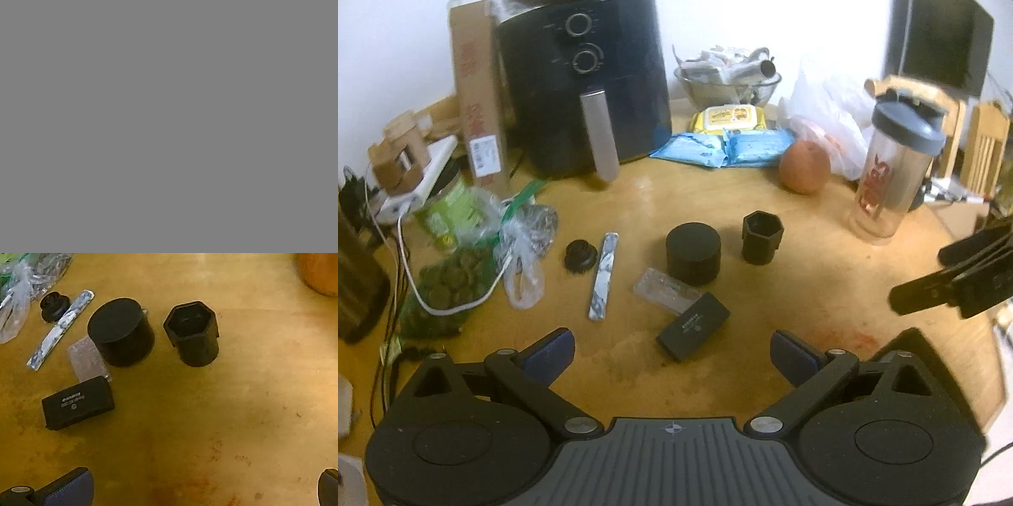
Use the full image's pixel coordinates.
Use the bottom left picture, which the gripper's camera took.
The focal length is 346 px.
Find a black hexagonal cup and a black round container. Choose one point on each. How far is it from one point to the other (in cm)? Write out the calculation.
Black hexagonal cup: at (191, 339), depth ≈ 28.5 cm
Black round container: at (121, 338), depth ≈ 30.4 cm
Difference in the image plane ≈ 6.5 cm
Depth difference = 30.4 - 28.5 = 1.9 cm
Straight-line distance = √(difference in the image plane² + depth difference²) = √(6.5² + 1.9²) = 6.8 cm
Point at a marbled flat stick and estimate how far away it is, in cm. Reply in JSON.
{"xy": [60, 329], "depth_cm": 37.6}
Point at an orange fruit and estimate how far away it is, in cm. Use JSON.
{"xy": [336, 258], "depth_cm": 29.4}
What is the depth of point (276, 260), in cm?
38.1
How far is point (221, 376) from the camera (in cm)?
31.4
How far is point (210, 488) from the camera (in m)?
0.263
